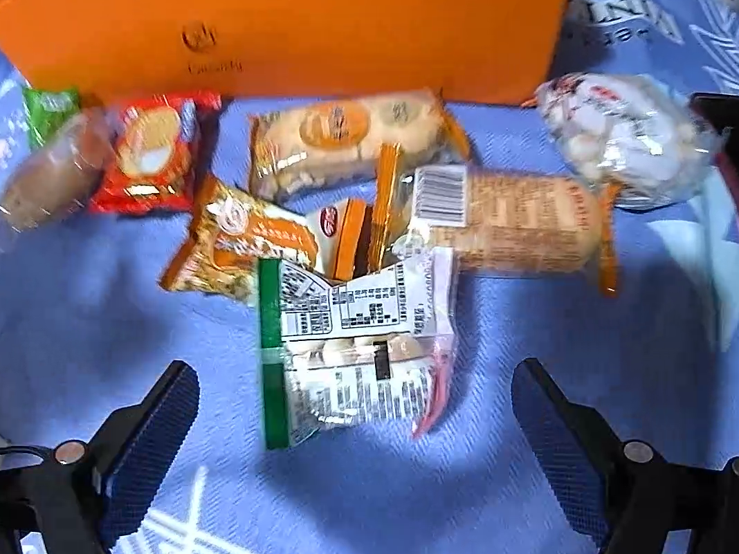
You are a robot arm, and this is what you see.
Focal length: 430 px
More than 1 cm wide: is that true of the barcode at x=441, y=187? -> Yes.
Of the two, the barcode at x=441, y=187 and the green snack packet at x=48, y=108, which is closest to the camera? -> The barcode.
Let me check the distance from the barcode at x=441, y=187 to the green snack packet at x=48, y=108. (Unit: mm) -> 246 mm.
